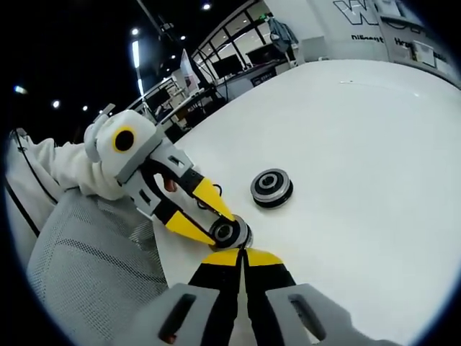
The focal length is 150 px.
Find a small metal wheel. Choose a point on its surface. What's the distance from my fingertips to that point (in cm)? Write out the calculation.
Where the fingertips would meet: pixel (242, 247), depth ≈ 12.5 cm
Small metal wheel: pixel (271, 187), depth ≈ 14.4 cm
Ahead = object depth − fingertip depth = 14.4 − 12.5 = 1.9 cm
Right of the fingertips ≈ 2.8 cm
Down from the fingertips ≈ -5.2 cm
Distance = √(ahead² + right² + down²) = √(1.9² + 2.8² + (-5.2)²) = 6.2 cm
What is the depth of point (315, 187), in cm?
14.1
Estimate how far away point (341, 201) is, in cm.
11.5
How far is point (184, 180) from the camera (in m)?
0.145
